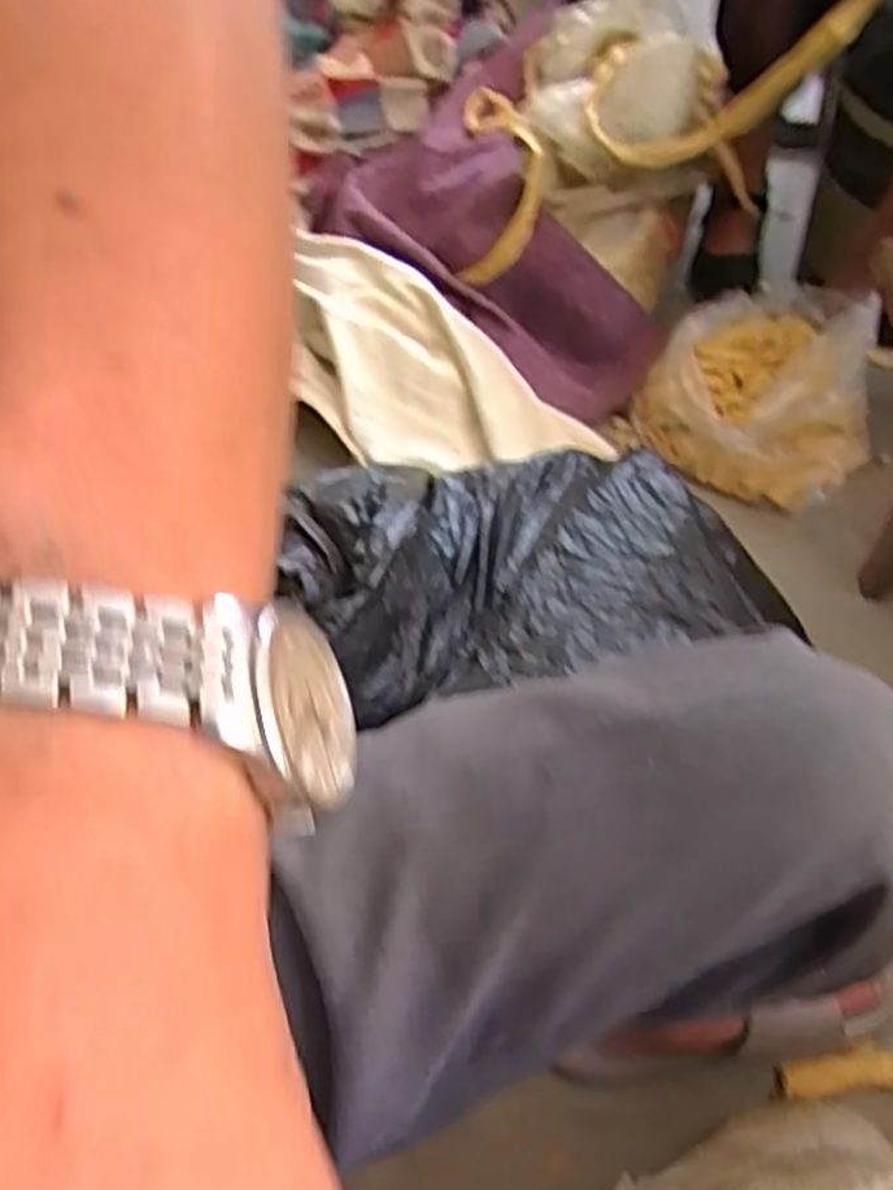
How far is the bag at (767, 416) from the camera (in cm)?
96.8
